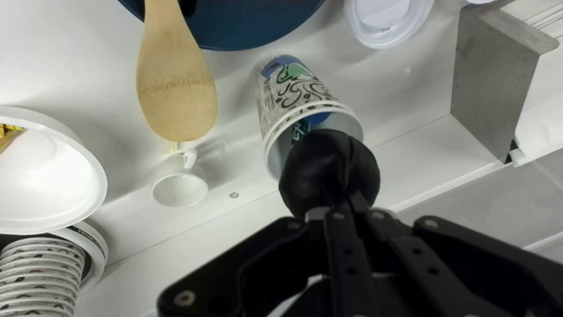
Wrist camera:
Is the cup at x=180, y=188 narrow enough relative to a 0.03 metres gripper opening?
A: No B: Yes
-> A: No
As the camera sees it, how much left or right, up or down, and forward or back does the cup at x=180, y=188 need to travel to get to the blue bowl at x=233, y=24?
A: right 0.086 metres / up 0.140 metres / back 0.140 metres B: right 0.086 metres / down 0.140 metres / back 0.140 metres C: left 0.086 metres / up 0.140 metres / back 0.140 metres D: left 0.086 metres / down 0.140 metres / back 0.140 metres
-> A: right 0.086 metres / up 0.140 metres / back 0.140 metres
